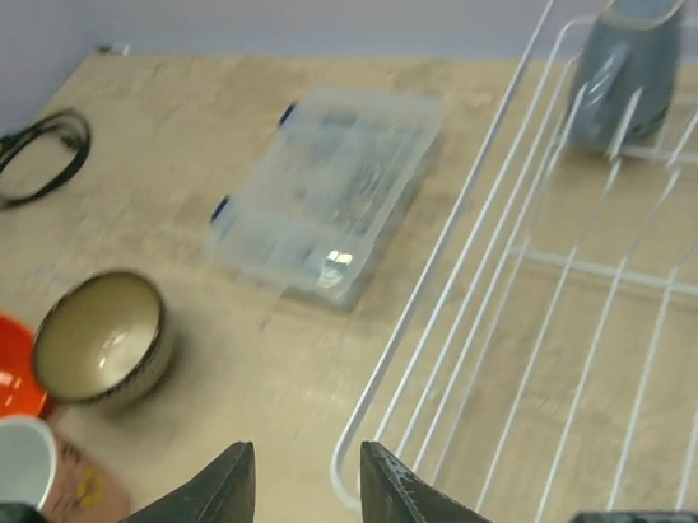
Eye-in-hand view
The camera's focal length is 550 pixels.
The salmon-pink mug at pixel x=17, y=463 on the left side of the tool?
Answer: yes
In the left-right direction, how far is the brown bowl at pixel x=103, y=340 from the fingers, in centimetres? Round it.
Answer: left 17cm
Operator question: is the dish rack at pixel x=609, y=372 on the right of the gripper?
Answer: yes
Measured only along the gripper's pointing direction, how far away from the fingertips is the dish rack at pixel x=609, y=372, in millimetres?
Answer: about 147mm
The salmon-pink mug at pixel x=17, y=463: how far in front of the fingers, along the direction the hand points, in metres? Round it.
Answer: about 0.11m
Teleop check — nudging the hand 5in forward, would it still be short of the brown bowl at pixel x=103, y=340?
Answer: yes
